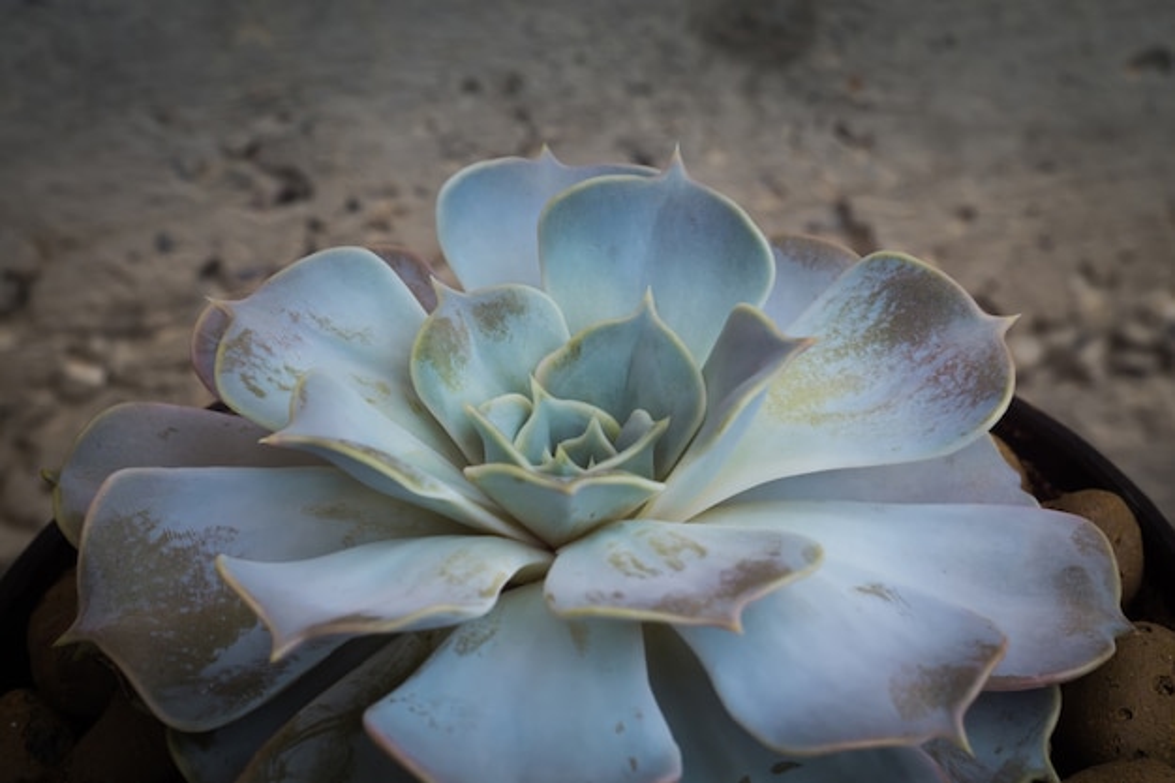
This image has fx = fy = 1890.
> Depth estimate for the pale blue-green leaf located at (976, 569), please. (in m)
0.25
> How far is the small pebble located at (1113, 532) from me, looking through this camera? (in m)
0.29
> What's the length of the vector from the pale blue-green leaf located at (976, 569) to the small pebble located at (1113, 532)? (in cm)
4
